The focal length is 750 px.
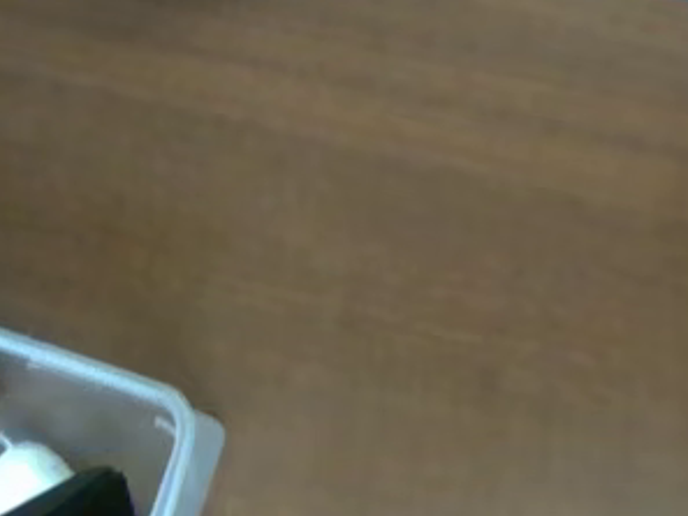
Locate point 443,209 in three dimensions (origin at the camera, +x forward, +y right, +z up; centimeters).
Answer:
(42.4, 5.7, 2.8)

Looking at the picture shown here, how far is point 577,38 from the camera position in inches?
17.38

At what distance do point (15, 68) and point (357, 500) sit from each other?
31.5cm

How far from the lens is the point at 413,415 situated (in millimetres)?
399

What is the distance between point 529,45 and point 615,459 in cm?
24.7

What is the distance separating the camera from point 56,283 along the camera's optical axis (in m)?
0.436

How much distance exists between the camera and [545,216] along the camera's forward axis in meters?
0.417

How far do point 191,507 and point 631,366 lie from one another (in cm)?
23.2

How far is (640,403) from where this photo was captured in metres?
0.386

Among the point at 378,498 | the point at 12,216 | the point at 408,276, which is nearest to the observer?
the point at 378,498

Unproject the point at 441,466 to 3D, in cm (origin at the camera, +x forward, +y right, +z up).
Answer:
(39.1, 5.1, -10.8)

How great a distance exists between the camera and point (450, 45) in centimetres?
44.9

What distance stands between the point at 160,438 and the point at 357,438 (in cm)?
10.0

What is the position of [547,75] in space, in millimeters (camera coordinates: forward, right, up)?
(438, 123, 111)

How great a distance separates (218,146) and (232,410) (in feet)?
0.485

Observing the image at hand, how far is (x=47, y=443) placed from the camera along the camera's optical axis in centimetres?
41.5

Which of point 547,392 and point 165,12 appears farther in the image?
point 165,12

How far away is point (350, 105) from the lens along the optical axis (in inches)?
17.52

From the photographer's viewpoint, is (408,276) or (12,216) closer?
(408,276)

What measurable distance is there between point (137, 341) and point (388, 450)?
0.144 m

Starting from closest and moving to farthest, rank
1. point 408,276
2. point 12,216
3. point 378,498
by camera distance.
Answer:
point 378,498, point 408,276, point 12,216

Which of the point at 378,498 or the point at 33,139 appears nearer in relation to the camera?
the point at 378,498

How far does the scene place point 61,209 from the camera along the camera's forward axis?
447mm
